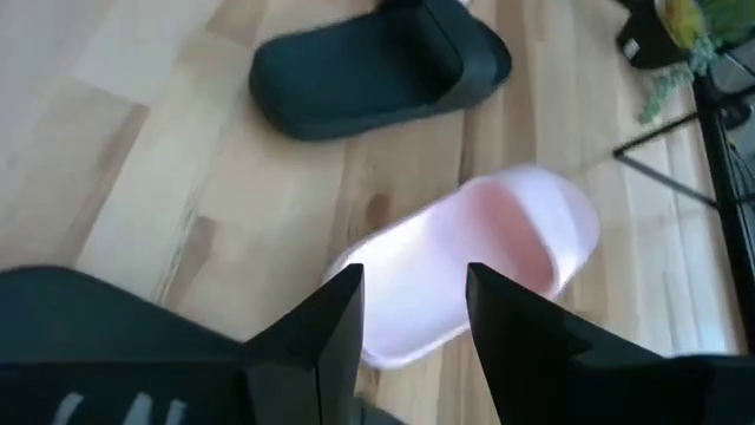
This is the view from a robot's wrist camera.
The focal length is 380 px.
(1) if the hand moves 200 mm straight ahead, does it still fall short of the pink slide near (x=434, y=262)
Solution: No.
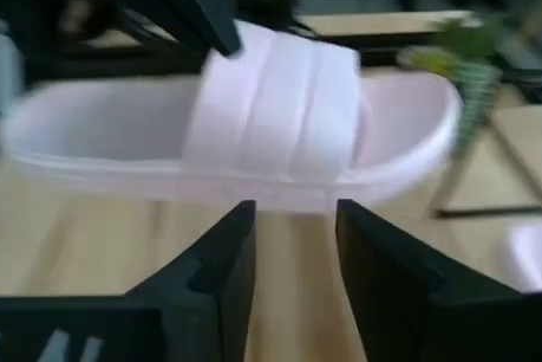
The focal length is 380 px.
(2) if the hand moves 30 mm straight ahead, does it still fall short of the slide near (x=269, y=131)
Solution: Yes.
